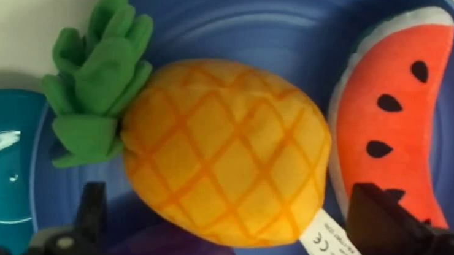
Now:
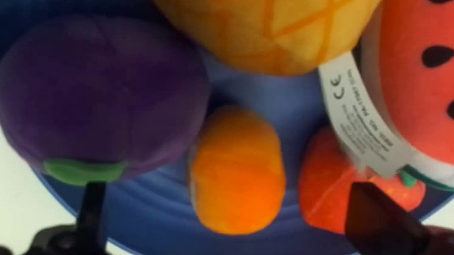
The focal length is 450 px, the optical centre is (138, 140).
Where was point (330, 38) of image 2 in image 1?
[296, 220]
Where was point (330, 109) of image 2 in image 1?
out of view
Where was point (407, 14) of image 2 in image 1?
[357, 169]
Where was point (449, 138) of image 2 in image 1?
out of view
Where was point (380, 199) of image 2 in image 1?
on the gripper
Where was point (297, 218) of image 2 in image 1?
out of view
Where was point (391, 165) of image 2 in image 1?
out of view
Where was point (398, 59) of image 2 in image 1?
hidden
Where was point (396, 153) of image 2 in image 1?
out of view
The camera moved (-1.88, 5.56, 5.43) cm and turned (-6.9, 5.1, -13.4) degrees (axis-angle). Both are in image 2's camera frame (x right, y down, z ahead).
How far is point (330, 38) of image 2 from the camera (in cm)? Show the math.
Same point in image 1: (296, 220)
Lens distortion: small
Without the rotation = (296, 220) rotated by (6.9, -5.1, 13.4) degrees = (235, 192)
Shift in y = 192 − 38 = 154 px
Pixels from centre = 192 − 140 = 52 px
Depth = (focal length × move down − pixels from centre × move ahead) / shift = (450 × 5.56 − 52 × 5.43) / 154 = (2502 − 282.36) / 154 = 2219.64 / 154 = 14.4 cm
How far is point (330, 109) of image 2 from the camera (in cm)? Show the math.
Same point in image 1: out of view, so can't triangulate
Depth ≈ 15.7 cm
